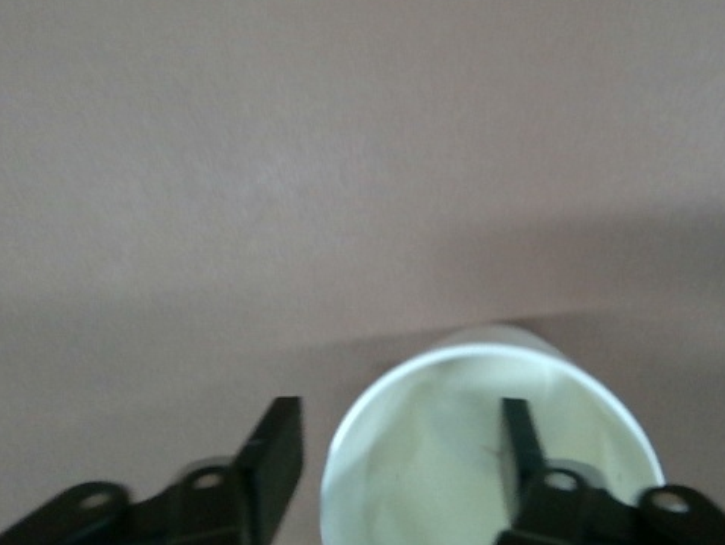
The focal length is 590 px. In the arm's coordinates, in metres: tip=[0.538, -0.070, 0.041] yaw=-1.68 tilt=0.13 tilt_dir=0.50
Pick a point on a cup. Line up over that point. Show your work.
Cup: pixel (411, 500)
Going straight down, the gripper lands at: (407, 427)
Offset right in the image ≈ 0.003 m
Offset up in the image ≈ -0.018 m
Image right, in the arm's axes = (cos(yaw), sin(yaw)) = (cos(-1.68), sin(-1.68)) = (-0.109, -0.994)
Image up, in the arm's axes = (-sin(yaw), cos(yaw)) = (0.994, -0.109)
Move = offset right * image right + offset up * image up = 0.003 * (-0.109, -0.994) + (-0.018) * (0.994, -0.109) = (-0.018, -0.001) m
Goal = tip + move = (0.538, -0.070) + (-0.018, -0.001) = (0.520, -0.071) m
Length of the move = sqrt((-0.018)^2 + (-0.001)^2) = 0.018 m
Already lined up (within 0.02 m)? 0.018 < 0.02, so yes
